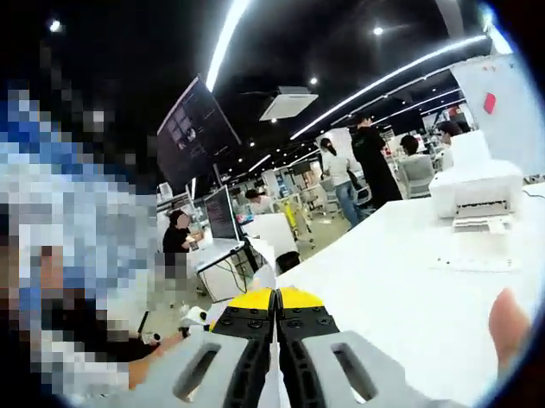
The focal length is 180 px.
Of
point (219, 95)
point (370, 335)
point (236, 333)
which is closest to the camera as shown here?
point (236, 333)

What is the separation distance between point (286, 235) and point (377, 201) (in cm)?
121.0

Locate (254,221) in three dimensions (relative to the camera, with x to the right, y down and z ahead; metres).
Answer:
(-0.217, 0.206, 2.161)

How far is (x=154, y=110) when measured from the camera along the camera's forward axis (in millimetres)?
2129

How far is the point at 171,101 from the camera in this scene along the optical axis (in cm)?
214.0

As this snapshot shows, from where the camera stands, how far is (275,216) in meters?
2.14

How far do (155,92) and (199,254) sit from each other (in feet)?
7.94

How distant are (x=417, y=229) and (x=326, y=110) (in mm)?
4557

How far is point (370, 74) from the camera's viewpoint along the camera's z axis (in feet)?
8.99

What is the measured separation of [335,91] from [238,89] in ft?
7.37

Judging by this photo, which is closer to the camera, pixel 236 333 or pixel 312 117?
pixel 236 333

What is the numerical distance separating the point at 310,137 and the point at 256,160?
191.8 centimetres

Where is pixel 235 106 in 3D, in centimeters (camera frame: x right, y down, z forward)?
(-69.7, -182.7, 299.8)

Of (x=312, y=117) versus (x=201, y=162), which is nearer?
(x=201, y=162)

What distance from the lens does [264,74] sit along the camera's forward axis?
235.8cm

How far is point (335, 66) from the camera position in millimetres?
2447

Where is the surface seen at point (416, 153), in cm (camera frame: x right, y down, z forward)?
(181.5, -64.3, 169.1)

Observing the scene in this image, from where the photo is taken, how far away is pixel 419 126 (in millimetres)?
1971

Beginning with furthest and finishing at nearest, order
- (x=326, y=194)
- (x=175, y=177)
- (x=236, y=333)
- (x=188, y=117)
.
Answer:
(x=326, y=194)
(x=175, y=177)
(x=188, y=117)
(x=236, y=333)

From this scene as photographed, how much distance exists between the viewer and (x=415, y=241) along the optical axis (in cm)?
44.9

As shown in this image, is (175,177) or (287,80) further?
(287,80)

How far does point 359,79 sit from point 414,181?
274.8cm

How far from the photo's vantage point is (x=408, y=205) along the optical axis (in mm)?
761
